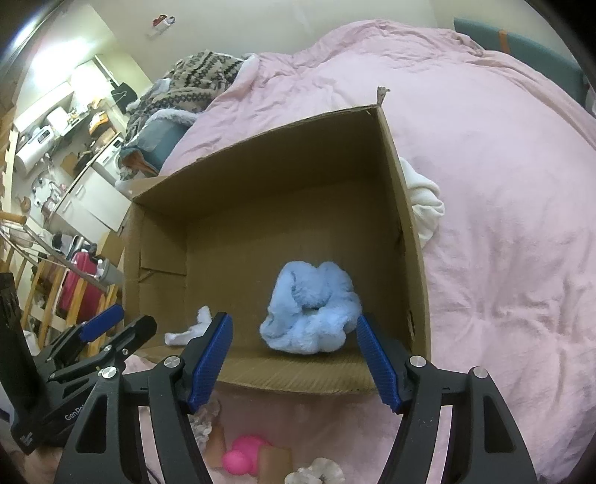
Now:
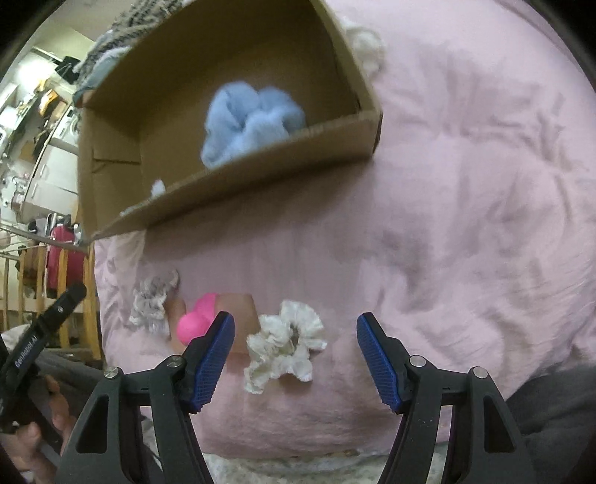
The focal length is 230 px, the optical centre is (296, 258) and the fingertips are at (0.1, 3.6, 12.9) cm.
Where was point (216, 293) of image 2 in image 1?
[259, 439]
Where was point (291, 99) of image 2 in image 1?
[351, 287]
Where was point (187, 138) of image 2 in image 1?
[239, 277]
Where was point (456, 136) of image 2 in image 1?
[486, 320]
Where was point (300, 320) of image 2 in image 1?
[327, 474]
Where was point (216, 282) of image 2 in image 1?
[258, 426]
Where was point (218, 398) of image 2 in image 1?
out of view
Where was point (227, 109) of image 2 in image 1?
[290, 294]
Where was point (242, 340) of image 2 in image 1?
[280, 480]
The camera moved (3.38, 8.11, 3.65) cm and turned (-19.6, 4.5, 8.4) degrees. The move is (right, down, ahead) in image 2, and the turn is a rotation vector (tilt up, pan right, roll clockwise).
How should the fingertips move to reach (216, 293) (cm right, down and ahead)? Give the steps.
Match in image 1: (259, 439)
Lens distortion: large, but it mostly cancels out here
With the camera's turn undone = (259, 439) rotated by (19.6, -4.5, -8.4) degrees = (266, 341)
Shift in x = 266 - 216 = 50 px
Pixels from centre = 266 - 296 = -30 px
Depth = (focal length · move right - pixels from centre · move ahead) / shift = (230 · 3.38 - (-30) · 3.65) / 50 = (777.4 - (-109.5)) / 50 = 886.9 / 50 = 17.7 cm
Right of the camera ≈ -6.5 cm
Down from the camera ≈ 2.9 cm
Offset = (right, down, depth) - fingertips = (-6.5, 2.9, 17.7) - (0.1, 3.6, 12.9) = (-6.6, -0.7, 4.8) cm
Would the fingertips close on that exact spot? no
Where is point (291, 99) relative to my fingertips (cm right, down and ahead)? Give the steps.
Match in image 1: (351, 287)
Lens distortion: too large to triangulate
Depth by eye ≈ 15.9 cm
Right of the camera ≈ -0.4 cm
Down from the camera ≈ -13.3 cm
Offset = (right, down, depth) - fingertips = (-0.4, -13.3, 15.9) - (0.1, 3.6, 12.9) = (-0.5, -16.9, 3.0) cm
Would the fingertips close on that exact spot? no
